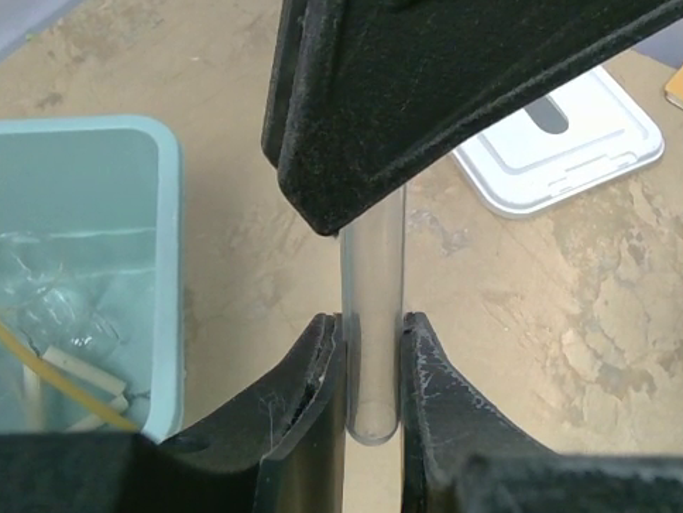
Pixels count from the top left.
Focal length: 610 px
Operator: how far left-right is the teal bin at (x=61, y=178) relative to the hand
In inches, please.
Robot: Something like 8.5 inches to the left.
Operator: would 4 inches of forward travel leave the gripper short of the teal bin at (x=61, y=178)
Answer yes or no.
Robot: Yes
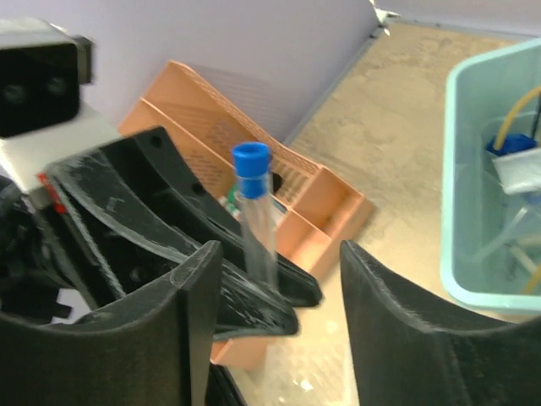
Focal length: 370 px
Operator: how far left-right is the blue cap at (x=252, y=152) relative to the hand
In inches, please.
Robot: Something like 0.4 inches to the left.
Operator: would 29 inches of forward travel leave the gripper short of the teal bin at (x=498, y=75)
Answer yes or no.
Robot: No
